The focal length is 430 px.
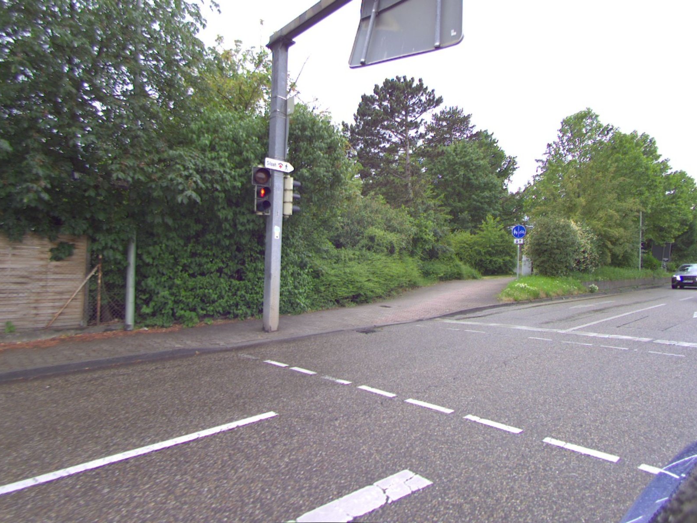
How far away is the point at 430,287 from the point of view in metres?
22.3

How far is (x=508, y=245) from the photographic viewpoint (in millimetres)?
38779

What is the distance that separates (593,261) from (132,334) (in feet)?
77.7

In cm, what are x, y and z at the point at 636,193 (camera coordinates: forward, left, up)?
(2990, -1921, 437)

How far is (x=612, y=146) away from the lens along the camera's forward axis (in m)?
28.5

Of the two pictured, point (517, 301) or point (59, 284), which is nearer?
point (59, 284)

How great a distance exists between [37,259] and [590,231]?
25.2m

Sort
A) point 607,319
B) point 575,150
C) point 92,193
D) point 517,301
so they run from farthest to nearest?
1. point 575,150
2. point 517,301
3. point 607,319
4. point 92,193

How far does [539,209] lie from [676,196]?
15769 millimetres

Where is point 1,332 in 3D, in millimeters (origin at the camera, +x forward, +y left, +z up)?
(7155, 5957, -1179)

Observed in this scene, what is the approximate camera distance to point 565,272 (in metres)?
23.8

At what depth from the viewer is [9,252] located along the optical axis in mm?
7325

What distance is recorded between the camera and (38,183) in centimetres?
643

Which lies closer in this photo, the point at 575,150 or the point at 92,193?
the point at 92,193

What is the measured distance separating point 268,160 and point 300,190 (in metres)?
2.36

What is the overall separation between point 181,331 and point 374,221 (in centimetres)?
1197

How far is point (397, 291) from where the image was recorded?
780 inches

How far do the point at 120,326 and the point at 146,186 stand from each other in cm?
276

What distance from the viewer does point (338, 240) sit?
63.9ft

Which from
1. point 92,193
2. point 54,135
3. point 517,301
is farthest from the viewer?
point 517,301

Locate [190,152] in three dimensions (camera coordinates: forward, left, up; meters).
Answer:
(7.86, 2.93, 1.94)

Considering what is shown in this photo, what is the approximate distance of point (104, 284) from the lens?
8.96 meters

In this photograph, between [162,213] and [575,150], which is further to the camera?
[575,150]
